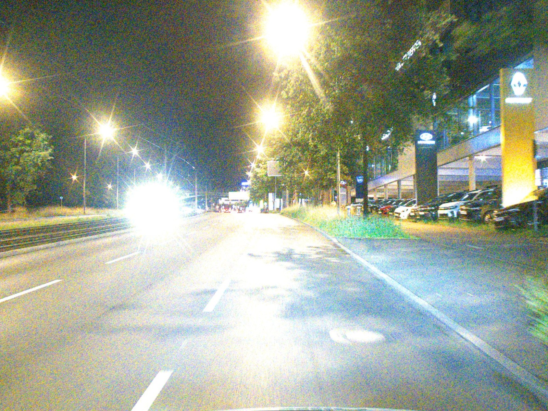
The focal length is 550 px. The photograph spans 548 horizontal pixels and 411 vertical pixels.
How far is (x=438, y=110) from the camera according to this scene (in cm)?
2163

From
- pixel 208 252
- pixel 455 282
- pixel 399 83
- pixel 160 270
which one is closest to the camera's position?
pixel 455 282

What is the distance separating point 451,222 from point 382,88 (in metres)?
9.46

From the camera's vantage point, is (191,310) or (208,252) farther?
(208,252)

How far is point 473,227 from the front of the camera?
24.9 metres

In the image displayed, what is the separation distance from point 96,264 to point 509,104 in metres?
18.4

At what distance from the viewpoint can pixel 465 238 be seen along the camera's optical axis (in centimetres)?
1874

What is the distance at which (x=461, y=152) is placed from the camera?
39113 mm

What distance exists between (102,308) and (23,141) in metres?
54.3

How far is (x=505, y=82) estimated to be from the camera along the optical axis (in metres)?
23.2

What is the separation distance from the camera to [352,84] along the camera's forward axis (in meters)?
21.4

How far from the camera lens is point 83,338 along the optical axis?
20.7ft

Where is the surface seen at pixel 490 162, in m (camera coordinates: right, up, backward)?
(18.26, 3.48, -45.97)

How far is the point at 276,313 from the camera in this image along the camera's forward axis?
7.78 metres

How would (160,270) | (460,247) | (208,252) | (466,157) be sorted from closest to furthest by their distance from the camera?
(160,270) < (460,247) < (208,252) < (466,157)

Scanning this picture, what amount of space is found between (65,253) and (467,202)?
18.5 metres

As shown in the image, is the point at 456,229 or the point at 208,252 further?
the point at 456,229

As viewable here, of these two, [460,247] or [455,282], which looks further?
[460,247]

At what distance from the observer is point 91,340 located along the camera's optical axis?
608 centimetres

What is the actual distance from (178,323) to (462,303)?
4.13 meters

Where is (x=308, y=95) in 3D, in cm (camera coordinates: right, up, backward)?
(146, 442, -2323)

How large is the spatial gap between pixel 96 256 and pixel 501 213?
14869mm

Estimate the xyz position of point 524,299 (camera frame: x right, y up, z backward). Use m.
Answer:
(3.67, -1.31, -7.98)
